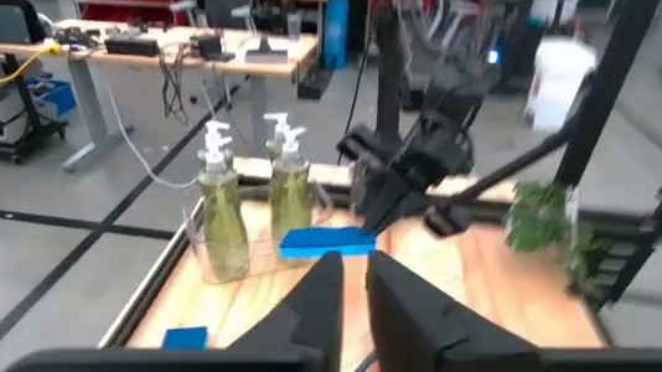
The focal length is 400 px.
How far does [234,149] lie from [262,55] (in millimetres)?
969

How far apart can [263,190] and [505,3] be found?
341.5 centimetres

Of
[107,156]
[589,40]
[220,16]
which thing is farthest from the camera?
[589,40]

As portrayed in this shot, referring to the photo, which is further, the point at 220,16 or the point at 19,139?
the point at 220,16

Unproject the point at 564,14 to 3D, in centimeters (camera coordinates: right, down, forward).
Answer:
(211.8, -155.6, 373.2)

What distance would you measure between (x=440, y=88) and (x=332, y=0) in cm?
401.7

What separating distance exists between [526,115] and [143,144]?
308.5cm

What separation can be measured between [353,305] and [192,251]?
0.326 m

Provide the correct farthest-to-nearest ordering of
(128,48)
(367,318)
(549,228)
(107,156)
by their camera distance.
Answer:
1. (107,156)
2. (128,48)
3. (549,228)
4. (367,318)

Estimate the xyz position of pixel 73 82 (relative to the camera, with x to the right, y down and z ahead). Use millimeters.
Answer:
(-1636, -657, 2514)

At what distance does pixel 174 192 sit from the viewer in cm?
239.8

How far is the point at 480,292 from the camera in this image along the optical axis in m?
0.702

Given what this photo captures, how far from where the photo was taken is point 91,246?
196.9 cm

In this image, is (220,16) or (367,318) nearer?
(367,318)

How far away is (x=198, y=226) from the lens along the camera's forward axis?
0.734m

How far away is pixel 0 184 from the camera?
2.380m

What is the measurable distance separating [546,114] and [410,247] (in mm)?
3052

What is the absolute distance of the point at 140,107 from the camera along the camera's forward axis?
340.9 centimetres

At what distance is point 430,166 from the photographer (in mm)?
466

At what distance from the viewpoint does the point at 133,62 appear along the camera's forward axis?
2046 millimetres

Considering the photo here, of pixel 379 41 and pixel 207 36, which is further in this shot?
pixel 207 36

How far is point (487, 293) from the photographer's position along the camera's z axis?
700 mm

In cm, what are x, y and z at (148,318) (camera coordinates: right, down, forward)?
(-29.3, 21.1, 62.3)
